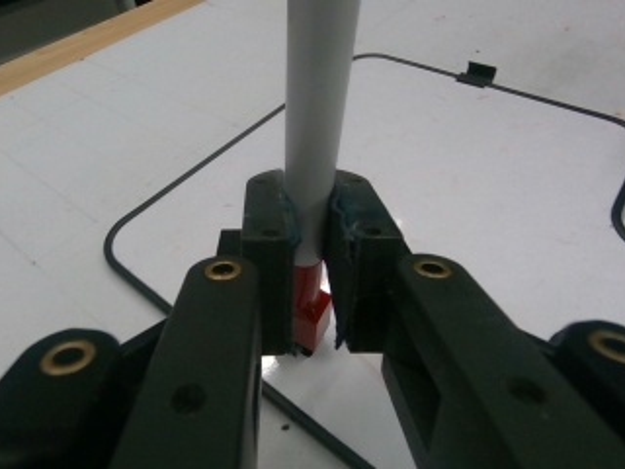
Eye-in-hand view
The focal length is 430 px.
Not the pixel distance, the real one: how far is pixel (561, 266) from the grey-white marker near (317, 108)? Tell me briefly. Approximately 120mm.
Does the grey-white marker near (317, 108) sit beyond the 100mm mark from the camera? nope
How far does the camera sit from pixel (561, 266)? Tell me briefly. Roughly 158mm.
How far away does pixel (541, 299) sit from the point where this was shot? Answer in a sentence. It's about 149mm away.
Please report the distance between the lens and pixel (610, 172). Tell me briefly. Estimated at 192mm.
